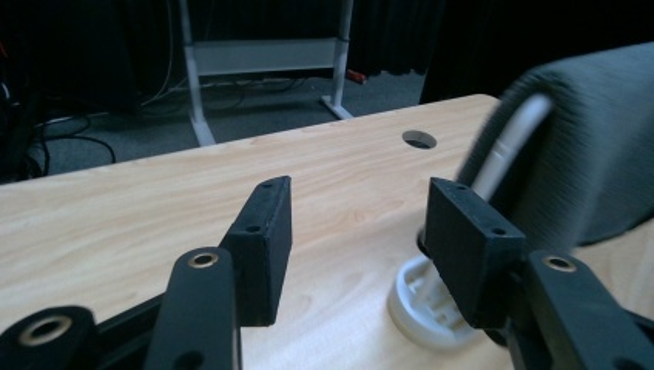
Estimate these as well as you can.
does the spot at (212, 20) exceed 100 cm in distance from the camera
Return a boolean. true
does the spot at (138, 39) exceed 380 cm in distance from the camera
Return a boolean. false
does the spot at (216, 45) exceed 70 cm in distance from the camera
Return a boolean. true
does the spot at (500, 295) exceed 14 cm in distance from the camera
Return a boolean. false
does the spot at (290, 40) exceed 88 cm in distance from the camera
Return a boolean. true
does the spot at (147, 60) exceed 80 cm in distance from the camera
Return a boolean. true
